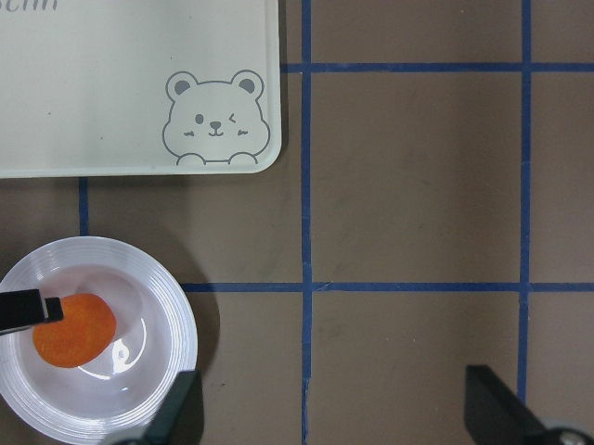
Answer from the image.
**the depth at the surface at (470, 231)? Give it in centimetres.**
That's 47.0 cm.

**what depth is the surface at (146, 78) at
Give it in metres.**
I'd say 0.463 m.

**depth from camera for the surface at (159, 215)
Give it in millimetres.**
It's about 472 mm away.

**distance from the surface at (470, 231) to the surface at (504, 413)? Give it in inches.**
Around 14.8 in, point to point.

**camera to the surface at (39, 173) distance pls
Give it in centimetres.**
Roughly 46.6 cm from the viewpoint.

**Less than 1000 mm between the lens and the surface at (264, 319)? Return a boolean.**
true

